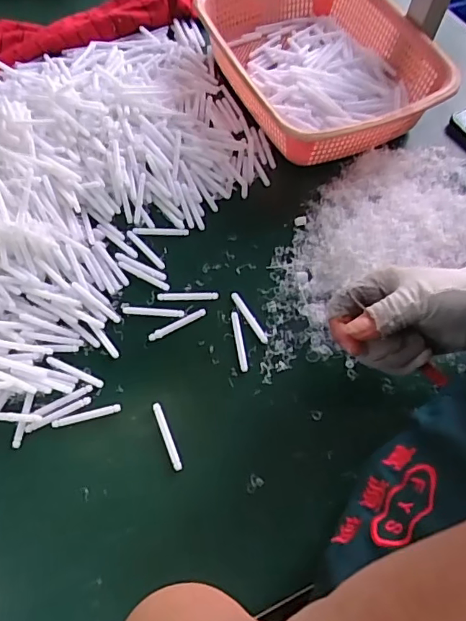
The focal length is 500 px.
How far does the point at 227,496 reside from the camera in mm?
414

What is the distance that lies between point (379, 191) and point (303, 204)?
7.9 cm

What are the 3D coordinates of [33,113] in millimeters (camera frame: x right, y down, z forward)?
(-223, -220, 545)

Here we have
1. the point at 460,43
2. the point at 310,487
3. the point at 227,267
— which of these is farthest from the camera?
the point at 460,43

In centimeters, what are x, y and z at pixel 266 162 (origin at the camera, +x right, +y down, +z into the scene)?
(3.7, -17.1, 57.8)

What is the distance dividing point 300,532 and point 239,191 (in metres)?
0.35

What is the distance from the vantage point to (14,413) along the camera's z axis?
42.9 cm

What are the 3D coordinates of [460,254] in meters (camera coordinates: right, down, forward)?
(0.221, -0.055, 0.500)

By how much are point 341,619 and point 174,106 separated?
598 millimetres

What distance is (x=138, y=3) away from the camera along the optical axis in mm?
685

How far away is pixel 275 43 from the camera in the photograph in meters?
0.66

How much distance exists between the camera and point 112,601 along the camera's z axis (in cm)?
37.5

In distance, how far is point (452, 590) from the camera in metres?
0.07

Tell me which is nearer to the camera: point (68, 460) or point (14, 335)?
point (68, 460)

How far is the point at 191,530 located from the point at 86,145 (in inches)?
15.90

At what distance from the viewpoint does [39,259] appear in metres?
0.48

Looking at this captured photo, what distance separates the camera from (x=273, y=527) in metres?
0.40

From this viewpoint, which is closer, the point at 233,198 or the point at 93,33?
the point at 233,198

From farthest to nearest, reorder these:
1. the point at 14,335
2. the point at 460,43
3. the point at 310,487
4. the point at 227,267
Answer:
the point at 460,43 > the point at 227,267 > the point at 14,335 > the point at 310,487

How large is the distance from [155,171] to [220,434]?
0.951 feet

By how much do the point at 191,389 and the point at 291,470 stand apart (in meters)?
0.11

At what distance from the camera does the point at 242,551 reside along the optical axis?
0.39 m

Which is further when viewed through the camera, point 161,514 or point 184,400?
point 184,400
